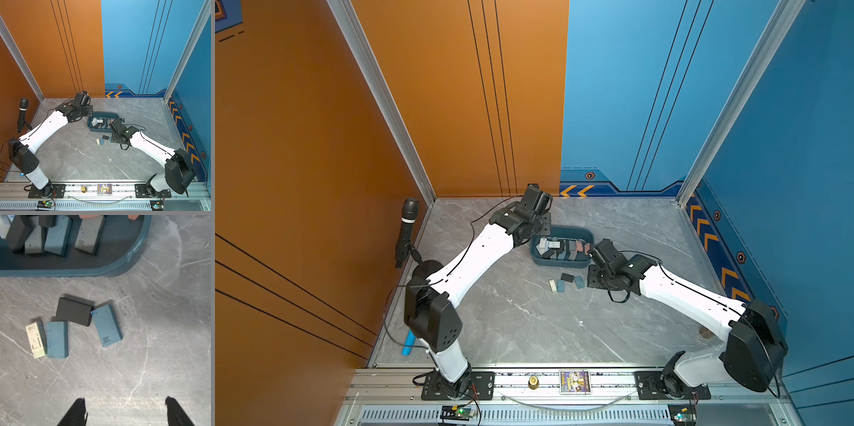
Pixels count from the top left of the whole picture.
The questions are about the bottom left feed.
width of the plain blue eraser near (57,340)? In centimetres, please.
2.8 cm
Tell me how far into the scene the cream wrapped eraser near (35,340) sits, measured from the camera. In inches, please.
8.3 in
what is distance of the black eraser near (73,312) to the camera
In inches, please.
8.1 in
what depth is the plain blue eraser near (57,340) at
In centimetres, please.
20.8 cm
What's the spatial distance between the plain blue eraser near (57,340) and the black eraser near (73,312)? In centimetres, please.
4.0 cm
